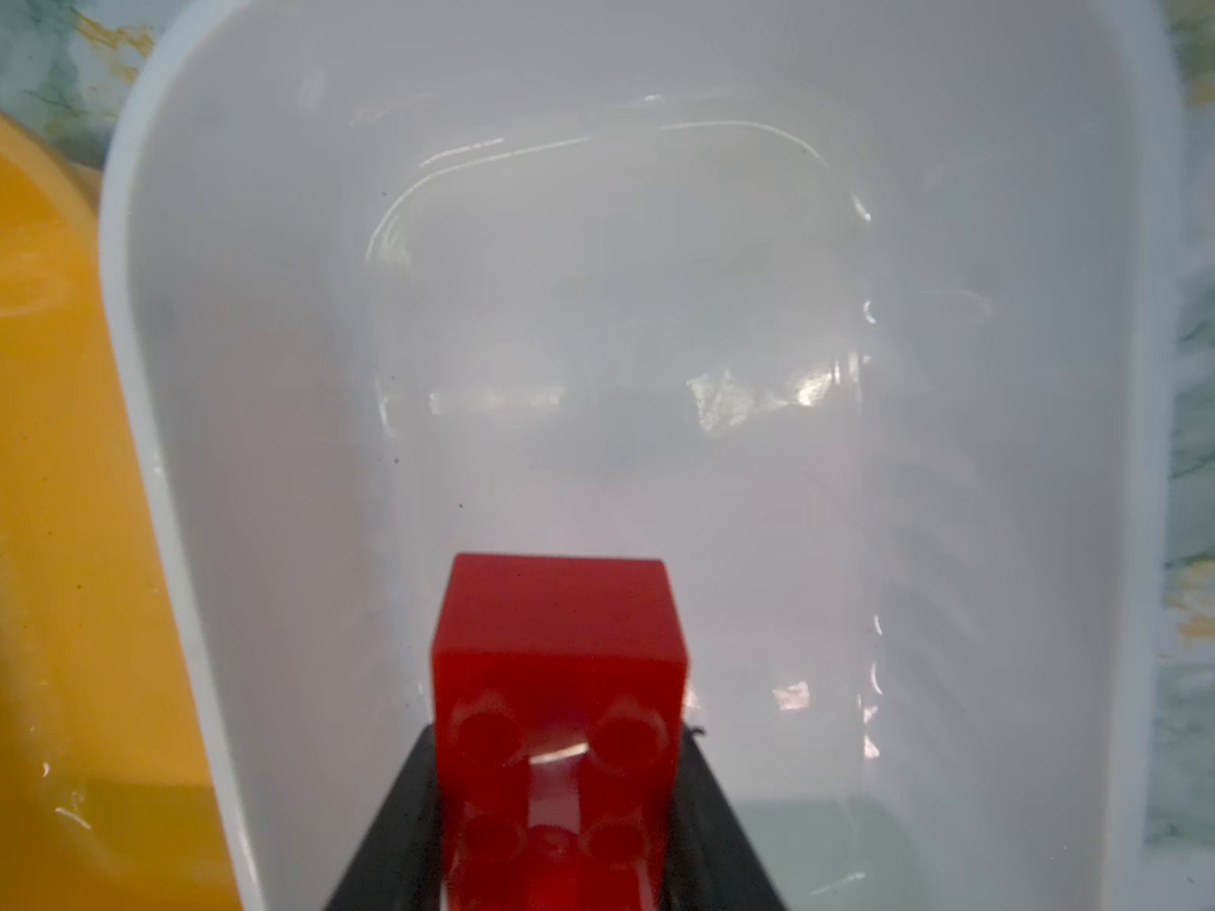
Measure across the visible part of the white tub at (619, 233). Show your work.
True size ≈ 16.4 cm
Edges: (135, 435), (1166, 435)
Apparent size = 1166 − 135 = 1031 px
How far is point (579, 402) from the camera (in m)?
0.16
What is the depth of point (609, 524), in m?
0.16
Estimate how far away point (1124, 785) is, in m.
0.09
